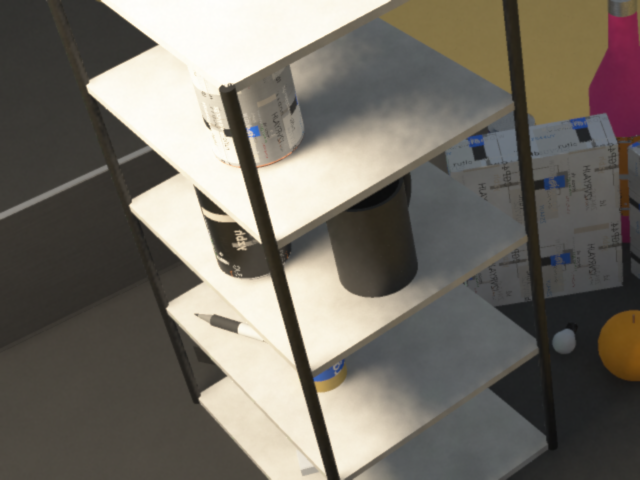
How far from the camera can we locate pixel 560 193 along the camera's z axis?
1.316m

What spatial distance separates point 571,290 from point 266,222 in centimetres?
60.5

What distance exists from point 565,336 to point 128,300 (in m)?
0.525

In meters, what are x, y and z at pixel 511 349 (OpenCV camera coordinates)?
(0.174, 0.100, 1.167)

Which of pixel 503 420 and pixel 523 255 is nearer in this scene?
pixel 503 420

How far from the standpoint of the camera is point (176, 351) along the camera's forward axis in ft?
4.374

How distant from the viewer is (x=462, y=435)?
1.278m

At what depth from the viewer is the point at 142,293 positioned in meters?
1.539

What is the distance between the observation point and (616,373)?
128.1 cm

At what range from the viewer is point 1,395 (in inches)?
57.10

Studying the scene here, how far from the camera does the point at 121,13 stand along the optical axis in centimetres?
93.1

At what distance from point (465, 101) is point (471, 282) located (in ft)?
1.388

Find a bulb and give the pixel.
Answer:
(565, 339)

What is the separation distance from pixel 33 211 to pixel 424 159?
1.825 feet

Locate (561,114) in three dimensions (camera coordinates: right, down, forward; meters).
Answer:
(0.508, -0.264, 2.699)

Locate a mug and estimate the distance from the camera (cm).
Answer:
(376,242), 101.2 cm

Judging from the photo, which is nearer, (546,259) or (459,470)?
(459,470)

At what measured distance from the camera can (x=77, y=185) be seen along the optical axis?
1.370 metres

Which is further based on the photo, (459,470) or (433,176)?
(459,470)
